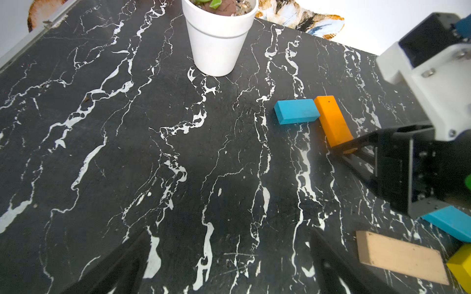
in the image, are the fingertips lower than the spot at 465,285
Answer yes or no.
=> No.
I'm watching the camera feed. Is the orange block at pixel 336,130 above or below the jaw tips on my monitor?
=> In the photo, the orange block at pixel 336,130 is above the jaw tips.
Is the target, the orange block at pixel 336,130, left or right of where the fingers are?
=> The lateral correction needed for the orange block at pixel 336,130 is to the right.
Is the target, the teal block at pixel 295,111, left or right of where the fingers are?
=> The lateral correction needed for the teal block at pixel 295,111 is to the right.
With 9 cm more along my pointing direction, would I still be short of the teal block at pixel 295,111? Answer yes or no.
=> Yes.
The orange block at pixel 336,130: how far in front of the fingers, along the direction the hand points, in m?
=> In the gripper's forward direction, the gap from the tips to the orange block at pixel 336,130 measures 0.153 m.
